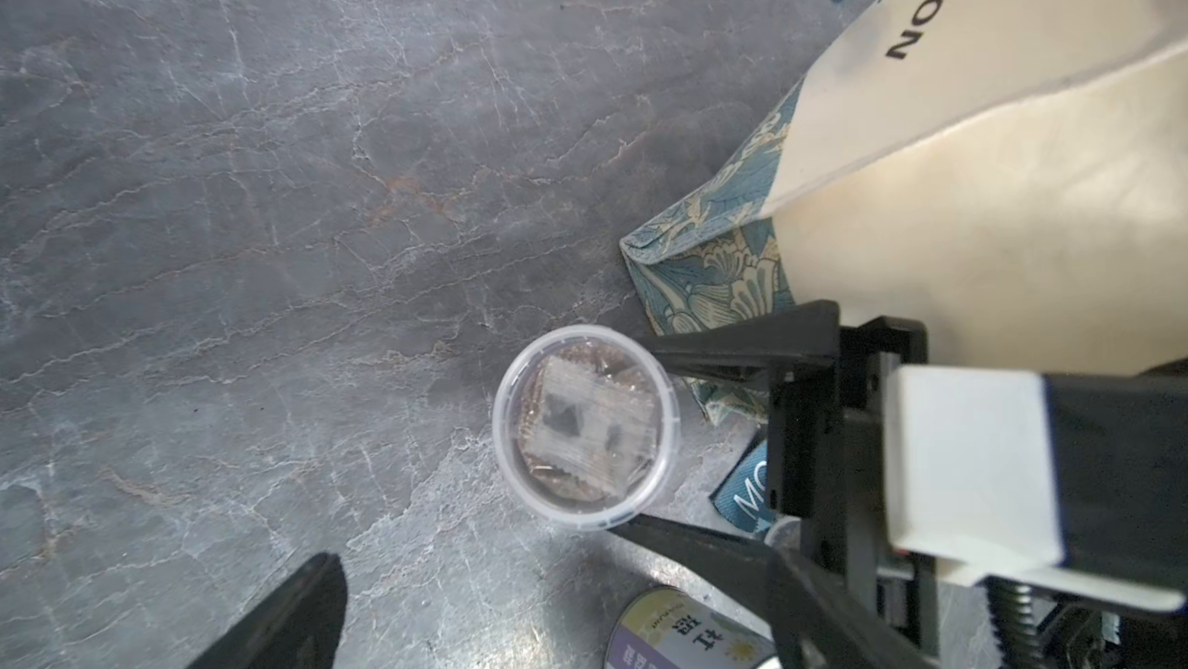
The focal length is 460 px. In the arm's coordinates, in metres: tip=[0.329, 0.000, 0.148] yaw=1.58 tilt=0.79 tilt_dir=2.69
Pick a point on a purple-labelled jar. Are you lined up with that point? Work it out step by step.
Purple-labelled jar: pixel (679, 663)
Where the gripper would land, going straight down: (433, 490)
Gap right in the picture ≈ 0.104 m
Gap up in the picture ≈ -0.071 m
Picture right, in the arm's axes = (cos(yaw), sin(yaw)) = (cos(1.58), sin(1.58)) = (-0.009, 1.000)
Picture up, in the arm's axes = (-sin(yaw), cos(yaw)) = (-1.000, -0.009)
Move = gap right × picture right + gap up × picture up = 0.104 × (-0.009, 1.000) + (-0.071) × (-1.000, -0.009) = (0.070, 0.105) m
New position = tip + move = (0.329, 0.000) + (0.070, 0.105) = (0.399, 0.105) m
Length of the move = √(0.070² + 0.105²) = 0.126 m
Lined up (within 0.02 m)? 0.126 ≥ 0.02, so no
